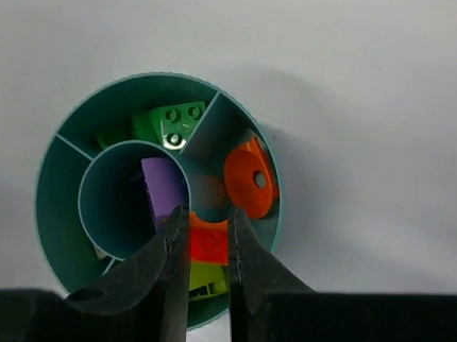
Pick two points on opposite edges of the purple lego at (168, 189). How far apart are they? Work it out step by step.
Actual span: about 1.9 cm
Opposite edges: (147, 195), (185, 186)
Span in the image = sqrt((185 - 147)^2 + (195 - 186)^2) = 39 px
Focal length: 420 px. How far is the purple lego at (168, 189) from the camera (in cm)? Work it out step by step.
Distance = focal length * actual span / span in the image = 420 * 1.9 / 39 = 20.5 cm
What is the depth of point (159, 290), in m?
0.078
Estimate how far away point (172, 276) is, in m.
0.091
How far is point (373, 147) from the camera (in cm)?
30.5
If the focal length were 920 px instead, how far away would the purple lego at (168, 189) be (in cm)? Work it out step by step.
Distance = focal length * actual span / span in the image = 920 * 1.9 / 39 = 44.8 cm
